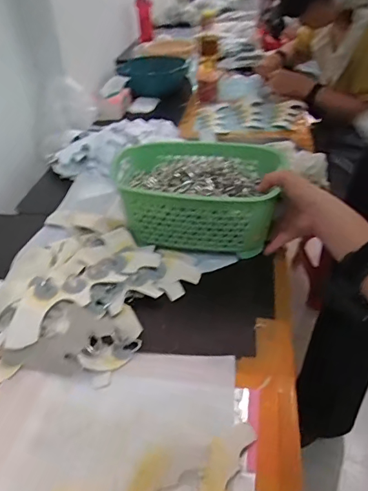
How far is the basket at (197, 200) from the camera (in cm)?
72.9
